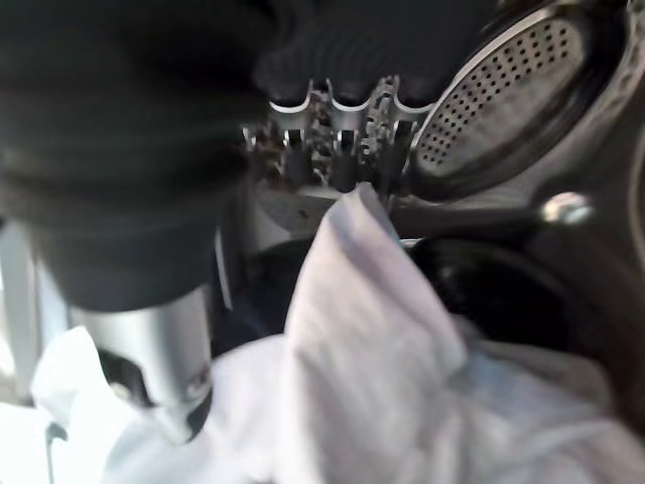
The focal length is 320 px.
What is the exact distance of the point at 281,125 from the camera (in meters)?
0.14

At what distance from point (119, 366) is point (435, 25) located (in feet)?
0.36

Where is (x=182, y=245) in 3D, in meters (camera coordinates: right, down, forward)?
(-0.028, -0.003, 0.072)

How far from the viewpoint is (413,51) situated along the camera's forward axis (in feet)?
0.23

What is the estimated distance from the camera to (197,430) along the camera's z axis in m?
0.10

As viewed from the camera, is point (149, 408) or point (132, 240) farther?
point (149, 408)

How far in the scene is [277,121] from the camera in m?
0.15

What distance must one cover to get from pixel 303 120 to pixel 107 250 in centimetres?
10.4

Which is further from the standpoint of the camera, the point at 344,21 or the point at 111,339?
the point at 111,339

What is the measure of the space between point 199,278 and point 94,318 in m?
0.03

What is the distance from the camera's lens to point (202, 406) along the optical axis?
100mm

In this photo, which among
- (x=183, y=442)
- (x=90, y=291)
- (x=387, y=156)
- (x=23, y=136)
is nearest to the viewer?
(x=23, y=136)

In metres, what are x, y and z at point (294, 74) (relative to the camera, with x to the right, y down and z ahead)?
(-0.003, -0.041, 0.071)

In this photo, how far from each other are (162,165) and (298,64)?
0.04m

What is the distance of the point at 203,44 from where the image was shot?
0.05m

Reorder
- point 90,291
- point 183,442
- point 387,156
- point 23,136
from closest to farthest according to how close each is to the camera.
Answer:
point 23,136
point 90,291
point 183,442
point 387,156

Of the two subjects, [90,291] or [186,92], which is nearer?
[186,92]

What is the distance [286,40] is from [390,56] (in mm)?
25

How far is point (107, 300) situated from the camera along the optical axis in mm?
75

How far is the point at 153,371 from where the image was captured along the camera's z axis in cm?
8.7

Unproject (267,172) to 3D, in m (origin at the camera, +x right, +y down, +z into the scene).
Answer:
(-0.027, -0.058, 0.217)

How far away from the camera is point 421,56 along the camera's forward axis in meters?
0.07
